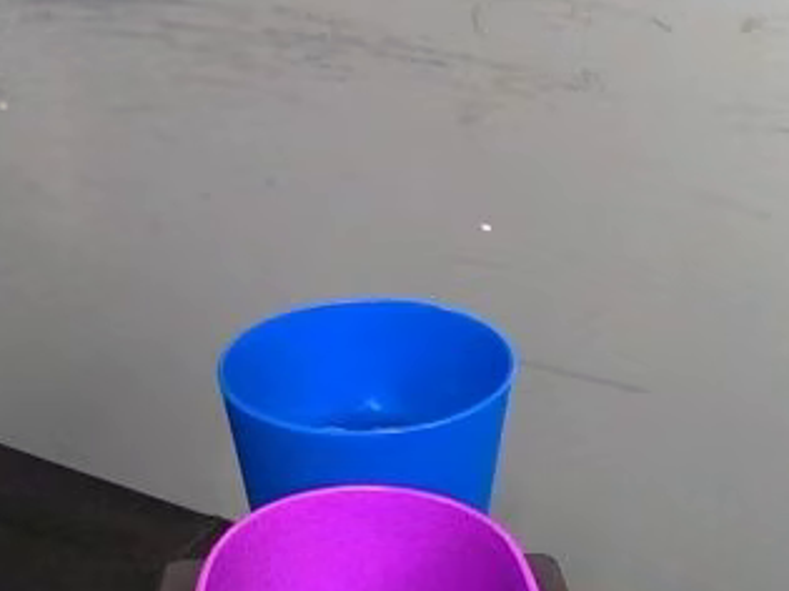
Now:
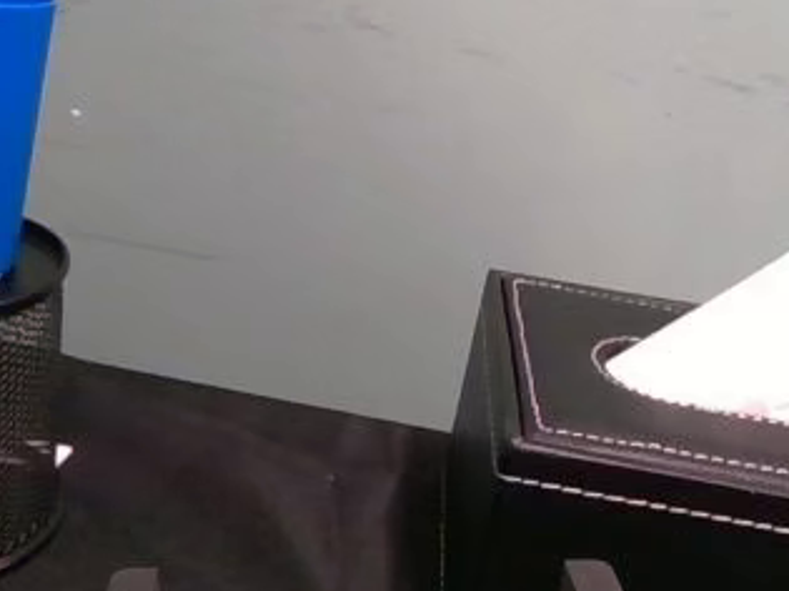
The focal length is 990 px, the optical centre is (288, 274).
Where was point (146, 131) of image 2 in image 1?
[569, 248]
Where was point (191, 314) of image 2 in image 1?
[620, 448]
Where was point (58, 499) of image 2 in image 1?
out of view
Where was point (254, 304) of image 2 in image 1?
[700, 444]
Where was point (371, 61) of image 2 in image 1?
out of view
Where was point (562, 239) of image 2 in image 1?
out of view
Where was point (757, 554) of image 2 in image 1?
out of view
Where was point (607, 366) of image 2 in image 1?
out of view
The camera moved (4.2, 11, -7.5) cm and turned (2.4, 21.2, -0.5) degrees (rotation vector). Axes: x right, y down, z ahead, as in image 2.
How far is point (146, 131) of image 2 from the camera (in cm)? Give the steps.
In image 1: (569, 248)
Lens distortion: small
With the camera's turn undone = (569, 248) rotated by (-2.4, -21.2, 0.5) degrees = (195, 291)
Disparity in y = 291 − 131 = 160 px
Pixels from centre = 291 − 274 = 17 px
Depth = (focal length × move down − pixels from centre × move ahead) / disparity = (990 × 11 − 17 × (-7.5)) / 160 = (10890 − (-127.5)) / 160 = 11017.5 / 160 = 68.9 cm
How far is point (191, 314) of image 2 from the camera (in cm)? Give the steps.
In image 1: (620, 448)
Lens distortion: small
With the camera's turn undone = (620, 448) rotated by (-2.4, -21.2, 0.5) degrees = (241, 483)
Disparity in y = 483 − 314 = 169 px
Pixels from centre = 483 − 274 = 209 px
Depth = (focal length × move down − pixels from centre × move ahead) / disparity = (990 × 11 − 209 × (-7.5)) / 169 = (10890 − (-1567.5)) / 169 = 12457.5 / 169 = 73.7 cm
